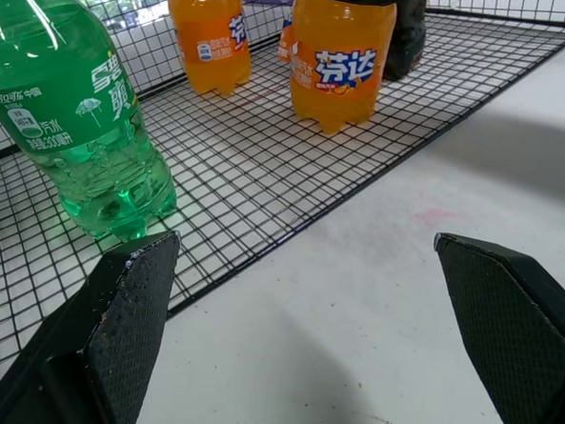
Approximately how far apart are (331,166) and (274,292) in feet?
0.34

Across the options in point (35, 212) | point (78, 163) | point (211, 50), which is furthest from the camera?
point (211, 50)

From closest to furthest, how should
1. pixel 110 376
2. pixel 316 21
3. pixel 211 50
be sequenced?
pixel 110 376 < pixel 316 21 < pixel 211 50

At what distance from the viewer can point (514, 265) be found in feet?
0.24

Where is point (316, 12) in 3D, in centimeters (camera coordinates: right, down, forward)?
(2.0, -11.5, 21.6)

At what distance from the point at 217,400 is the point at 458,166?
181mm

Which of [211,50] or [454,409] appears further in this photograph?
[211,50]

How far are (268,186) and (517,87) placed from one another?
201 millimetres

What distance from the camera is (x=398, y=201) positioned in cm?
20.8

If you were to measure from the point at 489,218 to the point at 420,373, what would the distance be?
0.09m

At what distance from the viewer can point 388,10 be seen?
8.38 inches

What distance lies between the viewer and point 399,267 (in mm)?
174

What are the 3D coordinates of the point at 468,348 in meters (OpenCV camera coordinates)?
(0.044, 0.032, 0.089)

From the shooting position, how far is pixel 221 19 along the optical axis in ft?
1.00

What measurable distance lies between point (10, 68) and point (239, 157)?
145 mm

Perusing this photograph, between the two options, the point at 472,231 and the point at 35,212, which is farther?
the point at 35,212

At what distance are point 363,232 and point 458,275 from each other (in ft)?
0.34

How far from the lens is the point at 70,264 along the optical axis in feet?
0.69

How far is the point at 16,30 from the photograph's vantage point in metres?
0.15

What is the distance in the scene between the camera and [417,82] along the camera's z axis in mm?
310

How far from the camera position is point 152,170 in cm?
20.9

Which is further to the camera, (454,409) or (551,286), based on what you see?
(454,409)

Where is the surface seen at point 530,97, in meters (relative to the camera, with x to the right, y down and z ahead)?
(0.173, -0.080, 0.264)
